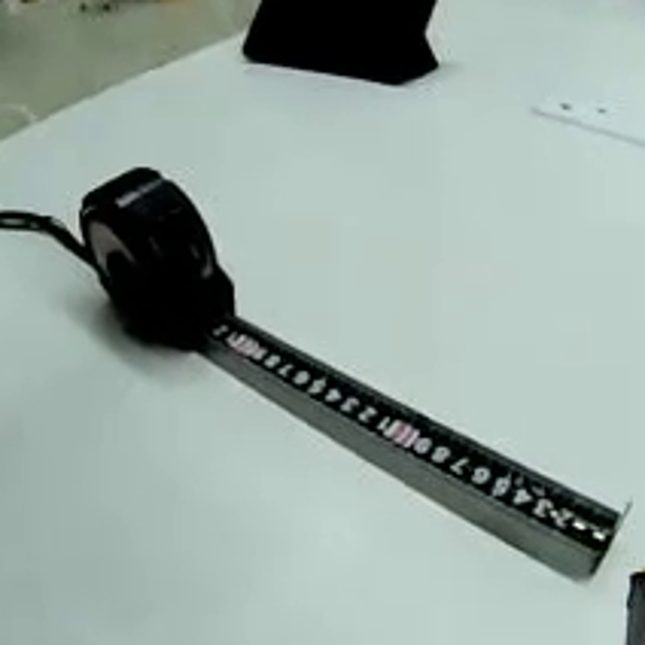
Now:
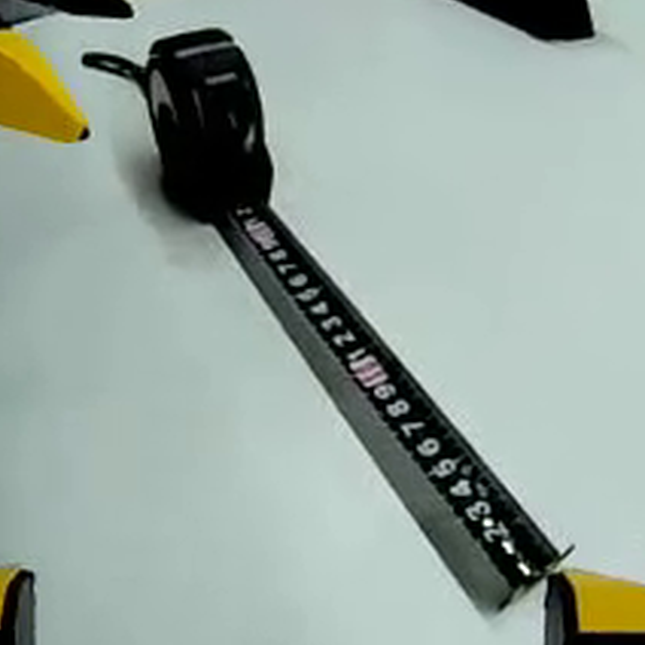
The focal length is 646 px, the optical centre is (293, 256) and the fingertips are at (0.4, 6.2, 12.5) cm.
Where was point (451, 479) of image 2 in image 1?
[510, 492]
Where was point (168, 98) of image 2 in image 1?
[121, 246]
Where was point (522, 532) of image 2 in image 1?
[583, 509]
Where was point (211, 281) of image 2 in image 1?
[222, 403]
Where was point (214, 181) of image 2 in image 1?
[183, 310]
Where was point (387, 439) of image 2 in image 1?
[446, 483]
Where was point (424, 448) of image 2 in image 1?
[477, 478]
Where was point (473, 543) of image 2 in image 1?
[550, 532]
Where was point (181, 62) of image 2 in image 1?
[124, 209]
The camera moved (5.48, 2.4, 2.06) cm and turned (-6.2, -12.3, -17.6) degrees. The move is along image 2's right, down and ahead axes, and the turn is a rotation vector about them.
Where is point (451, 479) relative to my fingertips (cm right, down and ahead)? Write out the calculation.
Same point in image 1: (510, 492)
Lens distortion: large, but it has little effect on this depth
Corrected for the turn = (510, 492) rotated by (6.2, 12.3, 17.6) degrees = (585, 511)
Disparity in x = 585 - 451 = 134 px
Pixels from centre = 585 - 293 = 292 px
Depth = (focal length · move right - pixels from centre · move ahead) / disparity = (646 · 5.48 - 292 · 2.06) / 134 = (3540.08 - 601.52) / 134 = 2938.56 / 134 = 21.9 cm
Right of the camera ≈ 5.7 cm
Down from the camera ≈ 8.1 cm
Offset = (right, down, depth) - fingertips = (5.7, 8.1, 21.9) - (0.4, 6.2, 12.5) = (5.3, 1.9, 9.4) cm
Is that point where the fingertips would close? no
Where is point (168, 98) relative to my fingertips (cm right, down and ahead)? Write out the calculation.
Same point in image 1: (121, 246)
Lens distortion: small
Corrected for the turn = (121, 246) rotated by (6.2, 12.3, 17.6) degrees = (282, 148)
Disparity in x = 282 - 168 = 114 px
Pixels from centre = 282 - 293 = -11 px
Depth = (focal length · move right - pixels from centre · move ahead) / disparity = (646 · 5.48 - (-11) · 2.06) / 114 = (3540.08 - (-22.66)) / 114 = 3562.74 / 114 = 31.3 cm
Right of the camera ≈ -6.2 cm
Down from the camera ≈ -7.9 cm
Offset = (right, down, depth) - fingertips = (-6.2, -7.9, 31.3) - (0.4, 6.2, 12.5) = (-6.6, -14.1, 18.8) cm
Is that point where the fingertips would close? no
